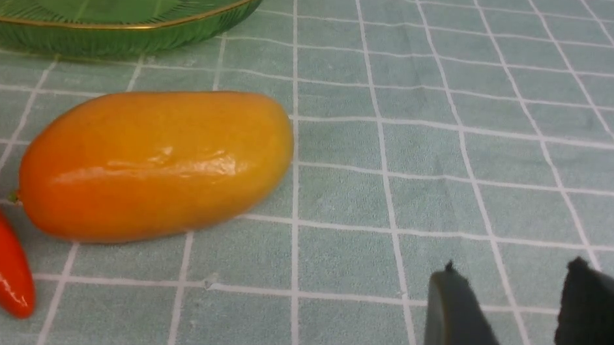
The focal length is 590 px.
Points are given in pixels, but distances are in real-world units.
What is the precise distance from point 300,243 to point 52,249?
0.108 meters

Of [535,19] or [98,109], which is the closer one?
[98,109]

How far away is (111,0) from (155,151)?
22.6cm

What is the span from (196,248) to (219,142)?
0.168 ft

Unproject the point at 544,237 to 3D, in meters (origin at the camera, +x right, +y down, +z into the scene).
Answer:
(0.115, 0.032, 0.293)

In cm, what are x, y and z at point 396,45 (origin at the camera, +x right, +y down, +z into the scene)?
(6.2, -8.8, 41.1)

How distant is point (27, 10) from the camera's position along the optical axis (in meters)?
0.390

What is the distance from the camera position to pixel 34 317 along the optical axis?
0.228 metres

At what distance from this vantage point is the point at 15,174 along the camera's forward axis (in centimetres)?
28.1

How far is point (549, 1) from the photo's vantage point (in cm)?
48.7

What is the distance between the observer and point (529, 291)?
0.876 feet

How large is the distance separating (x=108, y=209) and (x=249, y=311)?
0.070 metres

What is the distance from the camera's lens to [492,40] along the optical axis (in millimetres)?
431

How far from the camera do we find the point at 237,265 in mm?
258

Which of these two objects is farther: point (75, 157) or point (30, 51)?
point (30, 51)

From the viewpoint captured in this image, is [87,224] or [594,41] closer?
[87,224]

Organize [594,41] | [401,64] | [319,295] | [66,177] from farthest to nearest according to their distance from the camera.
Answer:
[594,41], [401,64], [319,295], [66,177]

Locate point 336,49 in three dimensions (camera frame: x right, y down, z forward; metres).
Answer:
(0.019, -0.083, 0.399)

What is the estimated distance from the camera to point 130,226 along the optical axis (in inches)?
9.34

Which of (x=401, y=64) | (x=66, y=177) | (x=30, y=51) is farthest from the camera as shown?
(x=401, y=64)

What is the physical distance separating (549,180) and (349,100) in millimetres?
120

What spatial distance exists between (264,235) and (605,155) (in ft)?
0.677

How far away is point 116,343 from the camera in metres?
0.224
